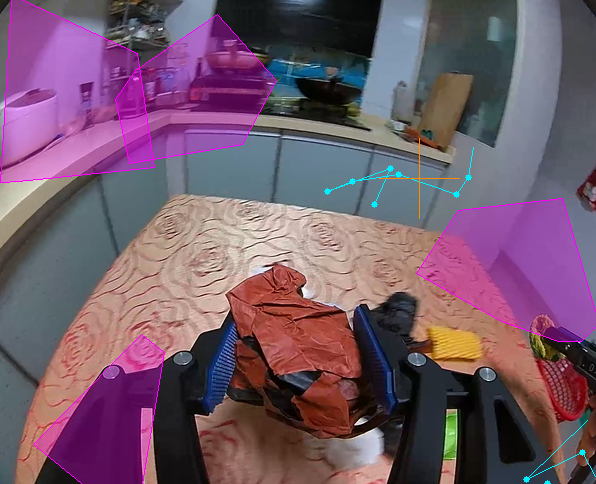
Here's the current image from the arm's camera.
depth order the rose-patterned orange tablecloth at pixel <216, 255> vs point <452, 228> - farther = point <452, 228>
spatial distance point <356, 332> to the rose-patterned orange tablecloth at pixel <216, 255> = 28.1 centimeters
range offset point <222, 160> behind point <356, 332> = 79.2 centimeters
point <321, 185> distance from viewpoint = 99.2 centimeters
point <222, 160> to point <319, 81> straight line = 50.4 centimeters
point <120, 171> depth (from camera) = 53.9 centimeters
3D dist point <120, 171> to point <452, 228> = 122.3 centimeters
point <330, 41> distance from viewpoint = 100.6 centimeters
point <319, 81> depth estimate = 87.4 centimeters
